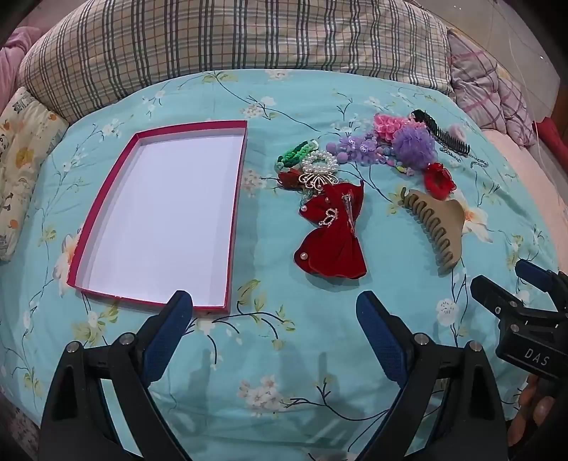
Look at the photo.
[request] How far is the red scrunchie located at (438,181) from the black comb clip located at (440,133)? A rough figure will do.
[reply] 18 centimeters.
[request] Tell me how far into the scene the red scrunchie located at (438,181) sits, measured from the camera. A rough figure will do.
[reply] 24 centimeters.
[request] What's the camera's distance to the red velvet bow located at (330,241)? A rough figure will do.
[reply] 20 centimeters.
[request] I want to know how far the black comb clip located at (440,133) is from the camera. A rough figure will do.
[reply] 32 centimeters.
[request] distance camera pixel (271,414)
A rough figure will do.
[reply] 14 centimeters.
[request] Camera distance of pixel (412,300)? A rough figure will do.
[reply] 17 centimeters.
